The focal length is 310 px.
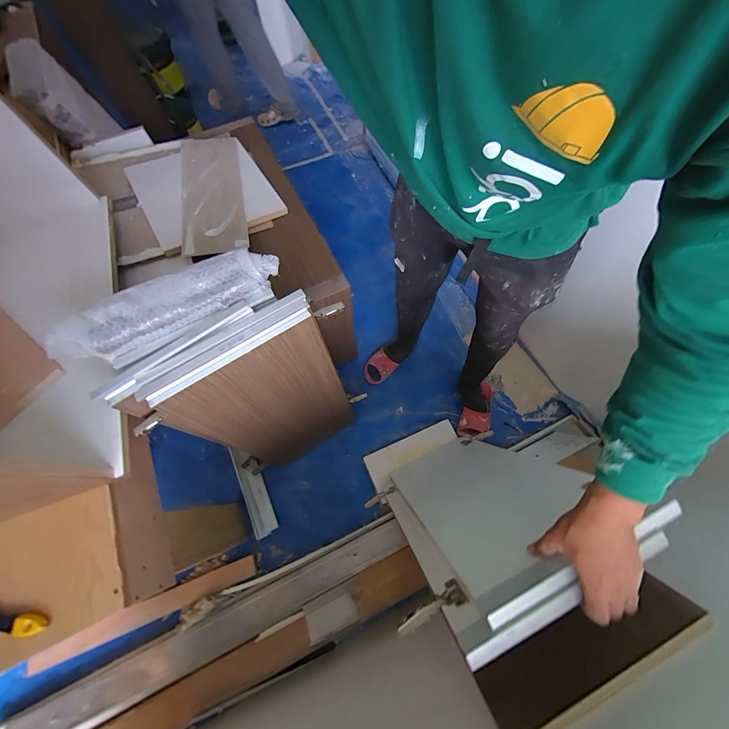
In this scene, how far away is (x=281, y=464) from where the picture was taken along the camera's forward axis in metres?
1.179

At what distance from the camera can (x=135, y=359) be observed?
1.884 ft

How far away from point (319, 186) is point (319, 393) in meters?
1.429

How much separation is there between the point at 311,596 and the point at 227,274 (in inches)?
37.47

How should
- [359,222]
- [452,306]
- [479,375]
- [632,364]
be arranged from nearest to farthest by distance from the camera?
[632,364]
[479,375]
[452,306]
[359,222]

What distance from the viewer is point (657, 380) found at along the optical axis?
31.3cm

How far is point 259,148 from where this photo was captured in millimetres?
1090

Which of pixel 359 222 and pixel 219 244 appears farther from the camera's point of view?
pixel 359 222

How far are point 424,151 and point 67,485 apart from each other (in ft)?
2.350

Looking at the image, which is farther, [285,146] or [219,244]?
[285,146]

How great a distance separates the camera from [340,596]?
2.994 ft

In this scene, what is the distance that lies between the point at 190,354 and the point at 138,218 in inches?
28.59

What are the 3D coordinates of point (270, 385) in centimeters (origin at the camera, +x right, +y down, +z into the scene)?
(-22.7, 5.1, 74.4)

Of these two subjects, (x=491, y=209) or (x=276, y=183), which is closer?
(x=491, y=209)

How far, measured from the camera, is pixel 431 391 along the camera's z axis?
129.7 cm

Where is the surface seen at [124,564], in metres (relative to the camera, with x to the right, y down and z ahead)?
(-0.438, 0.365, 0.559)

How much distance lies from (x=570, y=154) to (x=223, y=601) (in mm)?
1338

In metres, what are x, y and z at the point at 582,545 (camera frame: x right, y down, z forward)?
(0.274, 0.228, 0.386)

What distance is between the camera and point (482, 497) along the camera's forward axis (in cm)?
106.8

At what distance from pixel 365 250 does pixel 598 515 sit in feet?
4.674

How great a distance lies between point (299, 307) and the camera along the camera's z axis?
621 millimetres

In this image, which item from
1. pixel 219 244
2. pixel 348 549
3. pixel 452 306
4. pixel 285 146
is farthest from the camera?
pixel 285 146

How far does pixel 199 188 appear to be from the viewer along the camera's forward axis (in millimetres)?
982
